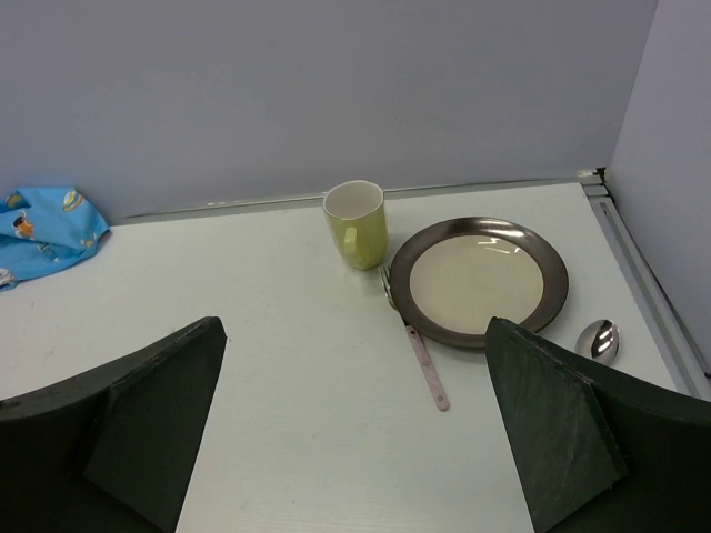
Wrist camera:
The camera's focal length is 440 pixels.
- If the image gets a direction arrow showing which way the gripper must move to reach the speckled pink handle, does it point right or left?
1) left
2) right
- 2
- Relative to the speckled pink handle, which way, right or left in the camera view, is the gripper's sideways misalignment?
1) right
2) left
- 2
